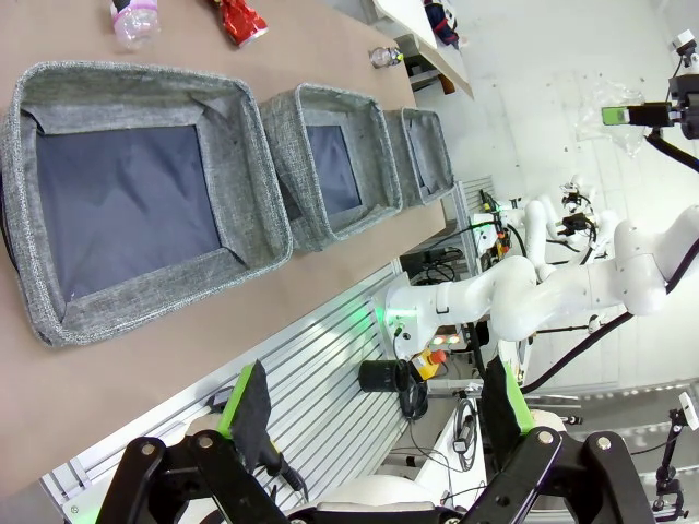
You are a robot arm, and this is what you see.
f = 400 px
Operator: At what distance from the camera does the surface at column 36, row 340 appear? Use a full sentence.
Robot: Judging by eye, the surface at column 36, row 340 is 0.26 metres from the camera.
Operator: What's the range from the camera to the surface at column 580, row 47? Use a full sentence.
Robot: The camera depth at the surface at column 580, row 47 is 2.70 metres.
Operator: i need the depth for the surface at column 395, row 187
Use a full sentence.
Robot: The z-distance from the camera to the surface at column 395, row 187 is 0.74 metres.
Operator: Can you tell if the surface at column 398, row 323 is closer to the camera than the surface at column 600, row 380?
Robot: yep
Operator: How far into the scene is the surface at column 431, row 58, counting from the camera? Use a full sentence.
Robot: The photo places the surface at column 431, row 58 at a depth of 1.94 metres.
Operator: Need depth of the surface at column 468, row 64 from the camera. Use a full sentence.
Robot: The camera sees the surface at column 468, row 64 at a depth of 3.26 metres.
